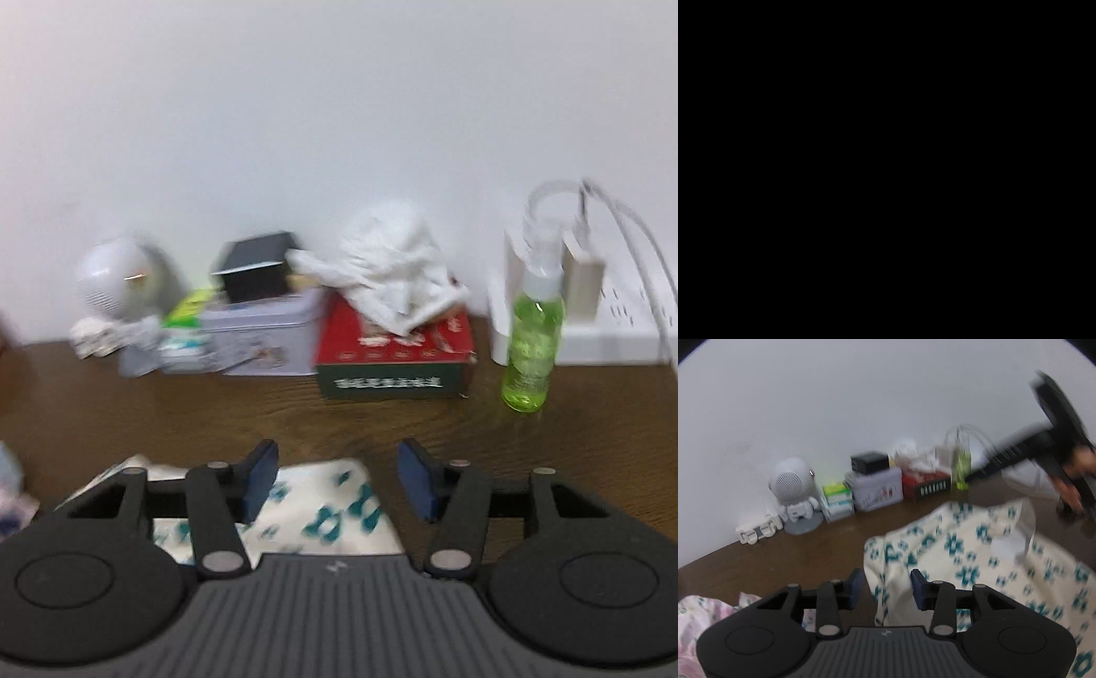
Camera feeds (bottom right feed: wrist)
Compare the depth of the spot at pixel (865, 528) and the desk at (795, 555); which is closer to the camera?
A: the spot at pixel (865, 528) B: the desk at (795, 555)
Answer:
B
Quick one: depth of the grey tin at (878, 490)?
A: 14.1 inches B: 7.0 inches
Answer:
A
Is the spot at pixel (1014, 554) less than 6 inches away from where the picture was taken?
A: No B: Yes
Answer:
A
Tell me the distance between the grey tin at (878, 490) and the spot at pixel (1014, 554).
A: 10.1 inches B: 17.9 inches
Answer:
A
